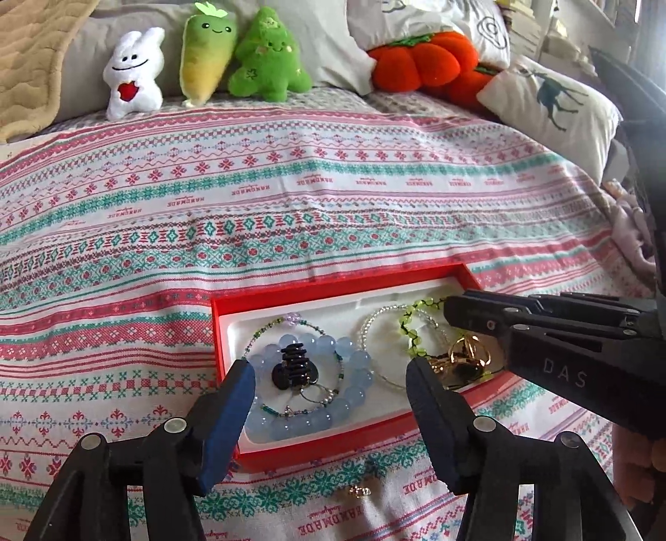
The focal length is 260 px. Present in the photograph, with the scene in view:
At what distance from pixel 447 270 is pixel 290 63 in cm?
50.5

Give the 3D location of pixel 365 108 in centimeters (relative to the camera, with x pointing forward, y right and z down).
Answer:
(56.6, 6.7, -35.9)

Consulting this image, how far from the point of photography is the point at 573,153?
20.65 inches

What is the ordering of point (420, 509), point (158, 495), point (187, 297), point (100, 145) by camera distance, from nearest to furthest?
point (158, 495)
point (420, 509)
point (187, 297)
point (100, 145)

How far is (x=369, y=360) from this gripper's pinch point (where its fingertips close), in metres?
0.050

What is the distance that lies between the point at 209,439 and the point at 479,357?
0.536 ft

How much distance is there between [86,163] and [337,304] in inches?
14.58

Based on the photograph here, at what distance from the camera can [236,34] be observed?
1.399ft

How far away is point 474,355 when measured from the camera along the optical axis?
0.169m

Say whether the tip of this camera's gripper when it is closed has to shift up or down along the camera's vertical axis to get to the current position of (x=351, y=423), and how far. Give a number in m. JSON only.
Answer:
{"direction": "down", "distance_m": 0.040}

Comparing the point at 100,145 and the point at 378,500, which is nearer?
the point at 378,500

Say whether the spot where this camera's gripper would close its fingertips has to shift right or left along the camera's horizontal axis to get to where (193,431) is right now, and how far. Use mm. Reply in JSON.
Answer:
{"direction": "left", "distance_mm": 39}

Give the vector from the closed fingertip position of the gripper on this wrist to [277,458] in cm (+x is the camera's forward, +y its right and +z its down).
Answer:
(0.0, -2.7, 5.3)

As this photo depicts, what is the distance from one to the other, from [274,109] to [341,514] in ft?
1.555

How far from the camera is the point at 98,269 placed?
0.666 feet

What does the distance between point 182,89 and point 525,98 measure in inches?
30.96

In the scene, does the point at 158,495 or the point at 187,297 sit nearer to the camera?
the point at 158,495

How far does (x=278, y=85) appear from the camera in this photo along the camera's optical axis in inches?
19.26

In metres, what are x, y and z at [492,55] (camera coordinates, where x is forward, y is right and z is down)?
(0.722, 0.542, -0.762)

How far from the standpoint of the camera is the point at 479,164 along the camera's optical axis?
0.421 m

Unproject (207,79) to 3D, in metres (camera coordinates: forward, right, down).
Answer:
(0.438, -0.231, -0.369)

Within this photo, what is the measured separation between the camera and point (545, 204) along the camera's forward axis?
399mm

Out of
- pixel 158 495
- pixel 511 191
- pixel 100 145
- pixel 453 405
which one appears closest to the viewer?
pixel 158 495

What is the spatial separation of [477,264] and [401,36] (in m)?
0.761

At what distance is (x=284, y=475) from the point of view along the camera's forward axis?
153 mm

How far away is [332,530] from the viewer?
134 mm

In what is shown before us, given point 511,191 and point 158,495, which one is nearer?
point 158,495
